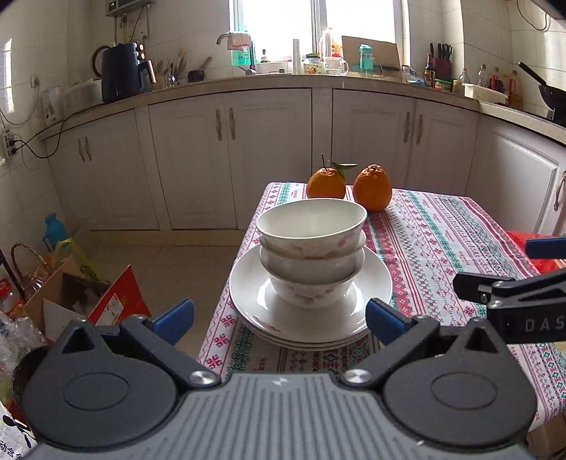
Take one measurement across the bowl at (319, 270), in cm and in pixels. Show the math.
Real size ≈ 9.4 cm
Edges: (263, 266), (362, 263)
Size in pixels = √((362 − 263)² + (266 − 263)²) = 99 px
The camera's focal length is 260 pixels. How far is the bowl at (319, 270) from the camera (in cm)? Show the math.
Depth = focal length × real size ÷ size in pixels = 260 × 9.4 ÷ 99 = 24.7 cm
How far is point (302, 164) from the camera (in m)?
1.141
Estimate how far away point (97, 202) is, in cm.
128.8
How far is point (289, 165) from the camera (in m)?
1.149
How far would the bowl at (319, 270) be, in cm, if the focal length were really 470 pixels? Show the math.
Depth = focal length × real size ÷ size in pixels = 470 × 9.4 ÷ 99 = 44.6 cm
